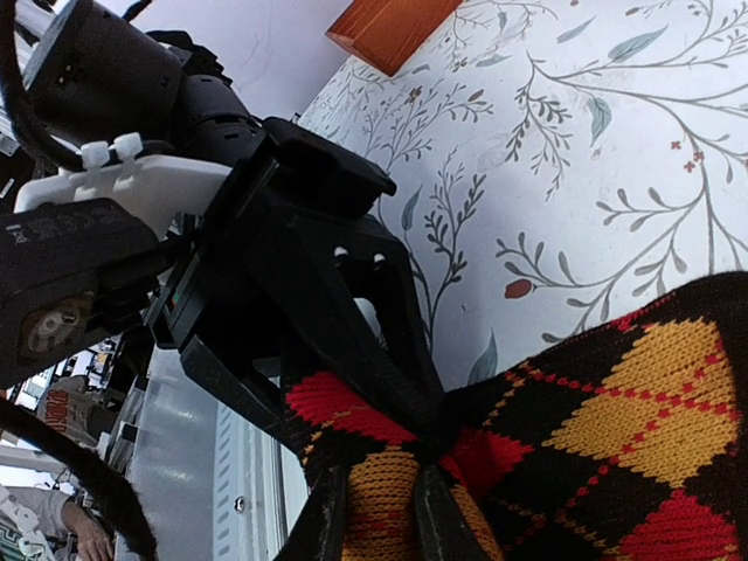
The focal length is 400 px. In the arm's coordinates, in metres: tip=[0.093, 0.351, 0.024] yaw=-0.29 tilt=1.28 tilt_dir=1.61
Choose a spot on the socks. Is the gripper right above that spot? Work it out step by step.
Socks: pixel (655, 397)
Where the gripper would land: (381, 481)
Gap right in the image ≈ 0.066 m
Gap up in the image ≈ 0.004 m
Image right, in the arm's axes = (cos(yaw), sin(yaw)) = (cos(-0.29), sin(-0.29)) = (0.958, -0.286)
Image up, in the arm's axes = (-sin(yaw), cos(yaw)) = (0.286, 0.958)
Move = gap right × image right + gap up × image up = 0.066 × (0.958, -0.286) + 0.004 × (0.286, 0.958) = (0.064, -0.015) m
Goal = tip + move = (0.093, 0.351) + (0.064, -0.015) = (0.157, 0.336) m
Length of the move = √(0.064² + (-0.015)²) = 0.066 m
Lined up (within 0.02 m)? 0.066 ≥ 0.02, so no
